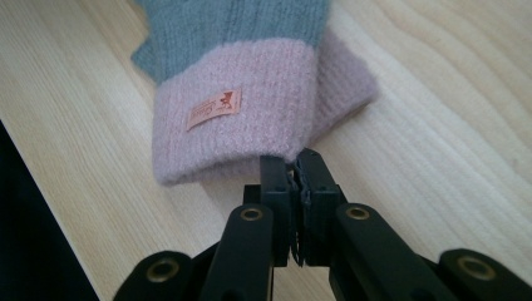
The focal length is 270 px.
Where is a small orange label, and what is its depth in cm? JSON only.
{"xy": [213, 108], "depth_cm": 12.4}
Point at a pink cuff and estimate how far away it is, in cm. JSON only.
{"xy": [251, 118], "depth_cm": 10.2}
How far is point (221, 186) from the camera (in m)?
0.151
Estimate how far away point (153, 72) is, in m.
0.159
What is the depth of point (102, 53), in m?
0.173
